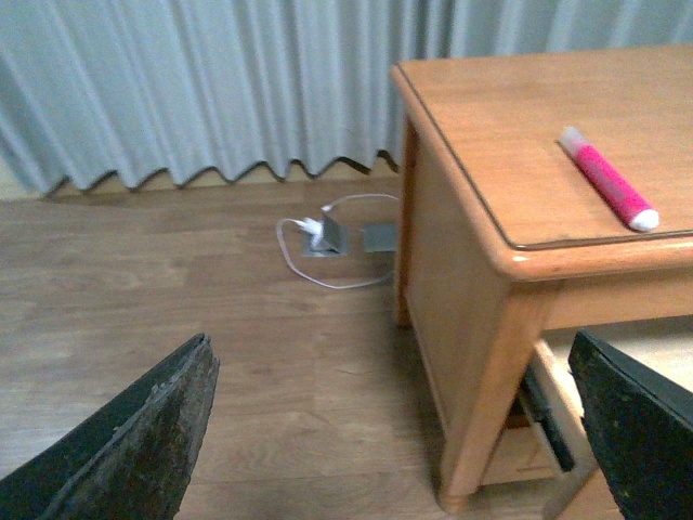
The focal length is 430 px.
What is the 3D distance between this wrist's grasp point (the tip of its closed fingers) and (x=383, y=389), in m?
0.748

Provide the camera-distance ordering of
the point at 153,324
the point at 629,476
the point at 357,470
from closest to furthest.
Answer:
the point at 629,476, the point at 357,470, the point at 153,324

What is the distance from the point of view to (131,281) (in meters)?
1.090

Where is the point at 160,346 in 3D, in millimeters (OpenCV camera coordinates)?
(-396, 171, 919)

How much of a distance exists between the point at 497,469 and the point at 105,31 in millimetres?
1321

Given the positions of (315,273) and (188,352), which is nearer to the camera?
(188,352)

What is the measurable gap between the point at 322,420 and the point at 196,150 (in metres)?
0.983

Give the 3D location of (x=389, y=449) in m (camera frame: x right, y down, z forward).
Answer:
(0.072, 0.308, 0.725)

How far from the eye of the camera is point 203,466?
0.715 metres

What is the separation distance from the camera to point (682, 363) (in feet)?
1.468

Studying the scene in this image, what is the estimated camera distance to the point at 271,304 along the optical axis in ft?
3.295

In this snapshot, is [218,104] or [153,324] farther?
[218,104]

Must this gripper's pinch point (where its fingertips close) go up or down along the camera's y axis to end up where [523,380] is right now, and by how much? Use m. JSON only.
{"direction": "down", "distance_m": 0.088}

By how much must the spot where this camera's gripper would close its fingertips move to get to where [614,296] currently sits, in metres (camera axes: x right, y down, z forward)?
(0.194, 0.004, 0.225)

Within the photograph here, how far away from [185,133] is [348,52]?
1.805 ft

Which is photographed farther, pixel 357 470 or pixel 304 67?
pixel 304 67

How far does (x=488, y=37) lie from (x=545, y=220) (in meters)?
1.053

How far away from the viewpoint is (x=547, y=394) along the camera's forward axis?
372 mm

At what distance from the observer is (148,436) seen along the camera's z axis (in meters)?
0.071

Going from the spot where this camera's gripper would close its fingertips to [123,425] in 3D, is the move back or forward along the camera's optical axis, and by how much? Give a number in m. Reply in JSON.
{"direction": "back", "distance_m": 0.034}

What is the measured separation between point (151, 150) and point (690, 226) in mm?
1412

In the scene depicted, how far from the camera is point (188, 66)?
120.3 cm

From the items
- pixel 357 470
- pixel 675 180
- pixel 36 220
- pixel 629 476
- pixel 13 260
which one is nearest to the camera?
pixel 629 476

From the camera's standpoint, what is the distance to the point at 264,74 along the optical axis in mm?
1232

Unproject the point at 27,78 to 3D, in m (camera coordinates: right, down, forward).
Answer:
(-0.850, -0.500, 1.142)

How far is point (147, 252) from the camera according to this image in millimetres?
1176

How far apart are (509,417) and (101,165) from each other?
1.417 meters
